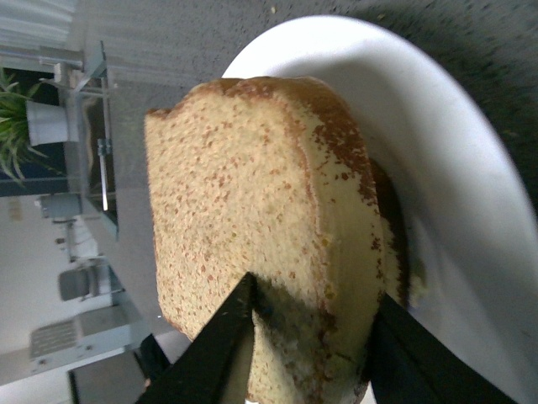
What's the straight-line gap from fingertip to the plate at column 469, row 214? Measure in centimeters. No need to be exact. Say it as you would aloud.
five centimetres
